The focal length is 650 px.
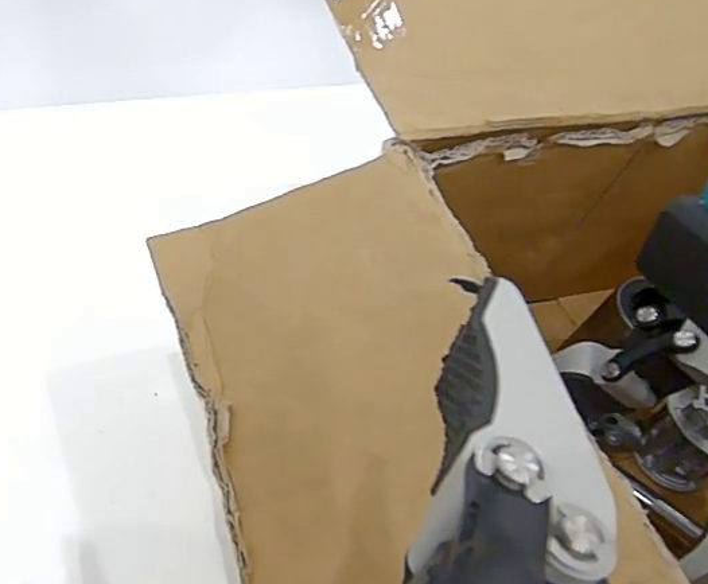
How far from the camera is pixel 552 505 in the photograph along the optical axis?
0.10 meters

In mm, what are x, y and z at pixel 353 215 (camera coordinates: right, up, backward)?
(0, 31, -271)

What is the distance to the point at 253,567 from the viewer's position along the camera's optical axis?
22.5cm

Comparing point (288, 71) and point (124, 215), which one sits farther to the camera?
point (288, 71)

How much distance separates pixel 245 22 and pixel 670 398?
180.2cm

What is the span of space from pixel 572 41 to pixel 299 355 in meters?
0.23

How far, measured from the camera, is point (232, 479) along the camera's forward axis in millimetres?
235

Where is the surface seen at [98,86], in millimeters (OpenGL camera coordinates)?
(-638, 534, -1547)

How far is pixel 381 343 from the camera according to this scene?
24.7 centimetres

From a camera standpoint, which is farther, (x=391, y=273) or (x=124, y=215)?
(x=124, y=215)

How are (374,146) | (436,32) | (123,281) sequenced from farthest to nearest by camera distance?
(374,146) → (123,281) → (436,32)

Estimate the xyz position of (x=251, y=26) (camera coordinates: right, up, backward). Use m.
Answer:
(-0.288, 0.795, -1.883)

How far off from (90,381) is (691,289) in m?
0.28

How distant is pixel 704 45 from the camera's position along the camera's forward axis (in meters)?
0.39

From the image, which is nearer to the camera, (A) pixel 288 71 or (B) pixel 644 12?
(B) pixel 644 12

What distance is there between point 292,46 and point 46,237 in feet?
5.28

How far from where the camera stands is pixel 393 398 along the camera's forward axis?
240 millimetres

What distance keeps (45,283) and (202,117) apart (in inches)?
8.12

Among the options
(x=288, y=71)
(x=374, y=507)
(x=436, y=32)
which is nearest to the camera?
(x=374, y=507)

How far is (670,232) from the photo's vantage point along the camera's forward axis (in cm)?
24.6

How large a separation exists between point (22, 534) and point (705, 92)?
1.338 feet

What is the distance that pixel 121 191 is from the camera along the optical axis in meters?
0.45

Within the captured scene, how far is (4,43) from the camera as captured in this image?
5.096 ft
